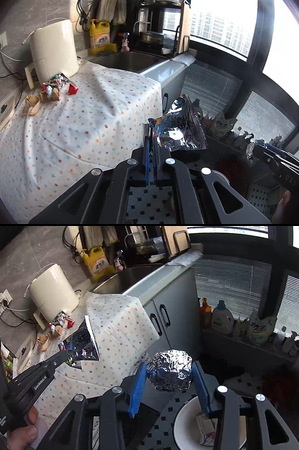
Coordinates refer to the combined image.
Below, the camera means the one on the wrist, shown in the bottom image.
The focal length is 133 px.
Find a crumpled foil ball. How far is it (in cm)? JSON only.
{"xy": [171, 370], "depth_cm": 10.6}
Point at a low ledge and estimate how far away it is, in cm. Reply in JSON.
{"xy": [226, 343], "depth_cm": 93.2}
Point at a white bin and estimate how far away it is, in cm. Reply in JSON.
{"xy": [188, 426], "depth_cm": 44.3}
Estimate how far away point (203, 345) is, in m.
1.129
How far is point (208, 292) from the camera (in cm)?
87.1
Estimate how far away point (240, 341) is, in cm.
82.8
